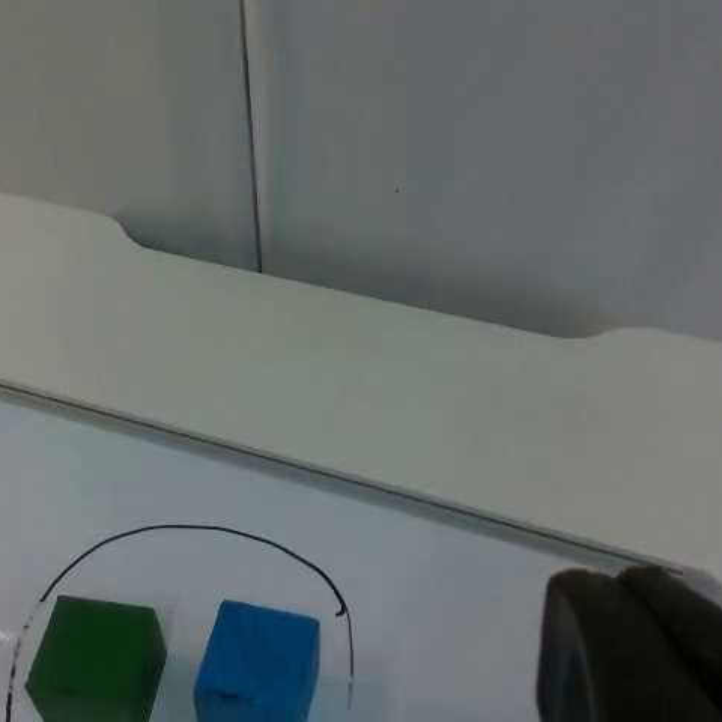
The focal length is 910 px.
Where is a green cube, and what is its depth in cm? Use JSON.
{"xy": [94, 659], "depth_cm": 43.7}
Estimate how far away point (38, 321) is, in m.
0.68
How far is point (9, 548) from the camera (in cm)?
54.5
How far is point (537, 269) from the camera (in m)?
0.66
